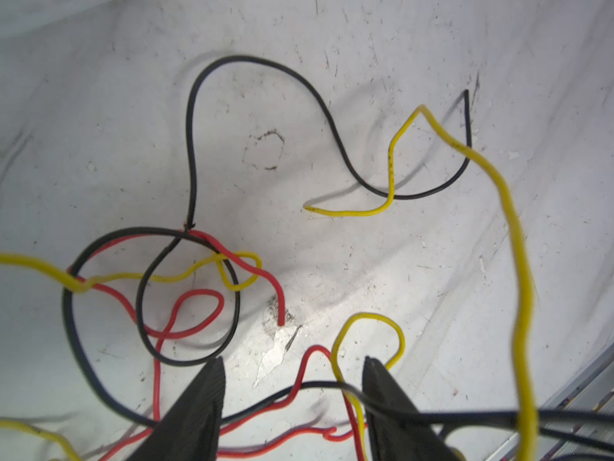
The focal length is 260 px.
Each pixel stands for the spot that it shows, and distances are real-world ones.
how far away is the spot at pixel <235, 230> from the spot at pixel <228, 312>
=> 0.042 meters
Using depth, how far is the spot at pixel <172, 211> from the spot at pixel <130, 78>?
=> 0.062 meters
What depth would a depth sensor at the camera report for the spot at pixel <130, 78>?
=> 0.120 meters
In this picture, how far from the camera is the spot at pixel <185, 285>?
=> 0.135 meters
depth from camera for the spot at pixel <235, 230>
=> 0.139 meters
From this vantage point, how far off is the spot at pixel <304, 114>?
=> 0.145 meters
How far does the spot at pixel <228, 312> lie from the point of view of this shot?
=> 0.142 meters
